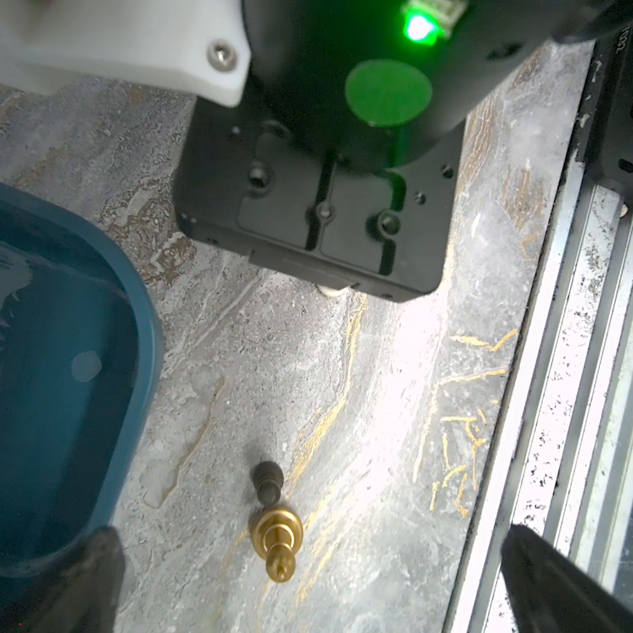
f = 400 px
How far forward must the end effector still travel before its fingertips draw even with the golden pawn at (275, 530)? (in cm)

6.6 cm

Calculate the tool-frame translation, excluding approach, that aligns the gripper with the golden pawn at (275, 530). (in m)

0.020 m to the left, then 0.080 m down

